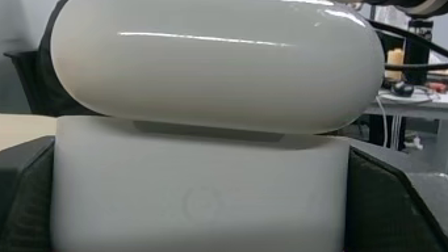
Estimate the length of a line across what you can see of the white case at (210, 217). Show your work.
True size ≈ 4.9 cm
Edges: (51, 204), (345, 229)
Size in the image = √((345 − 51)² + (229 − 204)²) = 295 px
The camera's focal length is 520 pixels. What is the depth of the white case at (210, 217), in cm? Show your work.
Depth = focal length × true size ÷ size in the image = 520 × 4.9 ÷ 295 = 8.6 cm
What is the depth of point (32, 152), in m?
0.088
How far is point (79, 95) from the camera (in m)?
0.084
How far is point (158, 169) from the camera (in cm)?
8.3
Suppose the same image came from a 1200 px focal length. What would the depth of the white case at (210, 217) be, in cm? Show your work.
Depth = focal length × true size ÷ size in the image = 1200 × 4.9 ÷ 295 = 19.9 cm
